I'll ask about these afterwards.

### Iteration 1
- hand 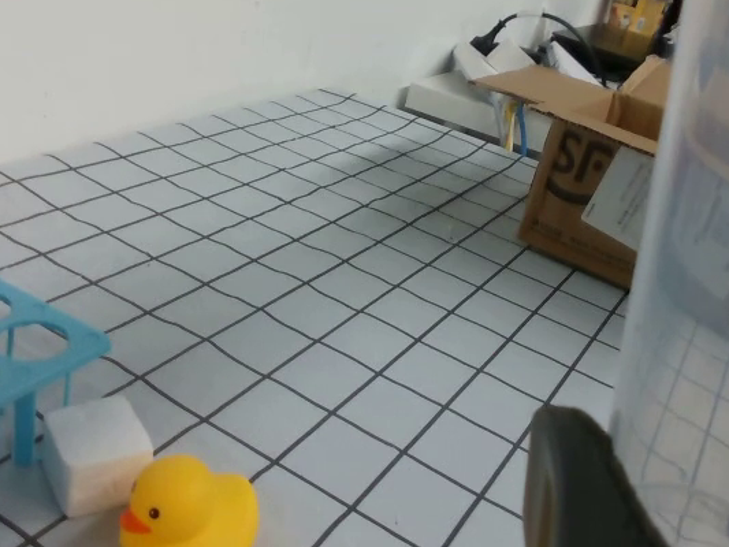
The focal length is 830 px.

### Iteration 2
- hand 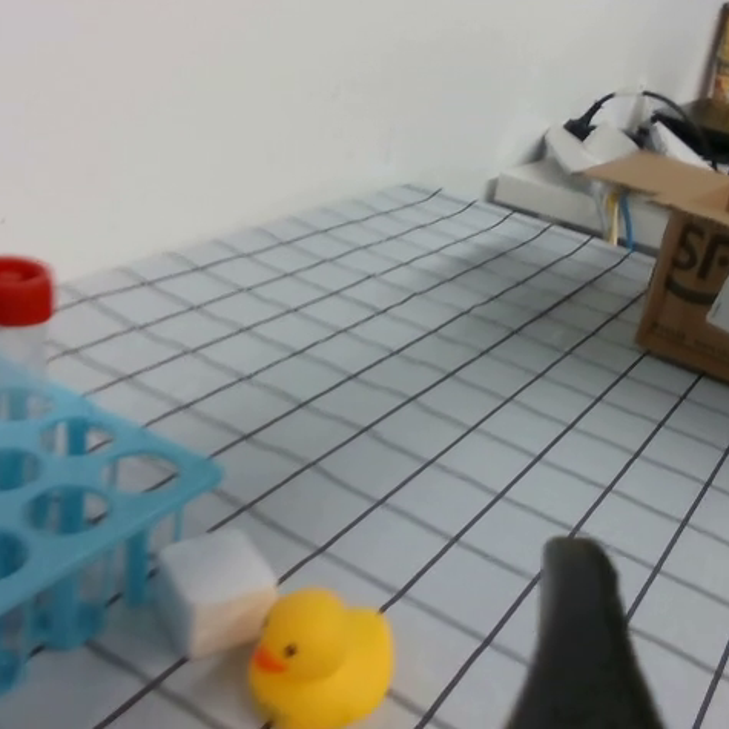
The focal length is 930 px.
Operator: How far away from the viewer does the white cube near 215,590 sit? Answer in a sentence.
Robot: The camera is separated from the white cube near 215,590 by 0.316 metres.
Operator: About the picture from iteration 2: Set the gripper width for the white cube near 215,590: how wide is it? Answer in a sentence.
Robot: The real-world width of the white cube near 215,590 is close to 0.046 metres.
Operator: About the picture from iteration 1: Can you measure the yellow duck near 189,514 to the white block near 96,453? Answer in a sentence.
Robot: The actual distance between the yellow duck near 189,514 and the white block near 96,453 is close to 0.048 metres.
